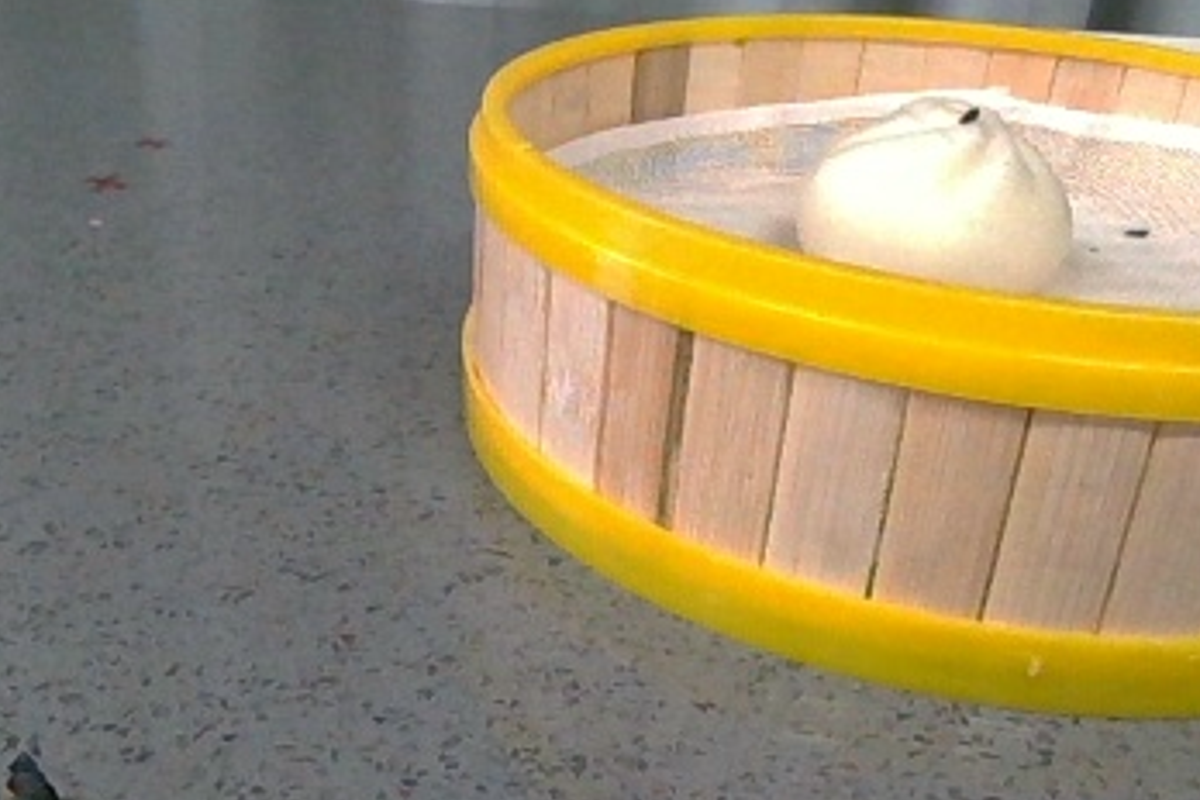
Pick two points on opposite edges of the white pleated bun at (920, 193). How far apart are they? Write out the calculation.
True span ~ 5.5 cm
Endpoints: (801, 193), (1063, 193)
Span in pixels = 1063 - 801 = 262 px
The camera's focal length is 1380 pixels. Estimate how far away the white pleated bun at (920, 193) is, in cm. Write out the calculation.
Distance from the camera = focal length * true span / span in pixels = 1380 * 5.5 / 262 = 29.0 cm
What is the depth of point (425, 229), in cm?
41.2
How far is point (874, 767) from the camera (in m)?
0.21
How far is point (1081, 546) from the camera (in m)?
0.21
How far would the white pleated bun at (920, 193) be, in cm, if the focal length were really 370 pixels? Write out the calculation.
Distance from the camera = focal length * true span / span in pixels = 370 * 5.5 / 262 = 7.8 cm
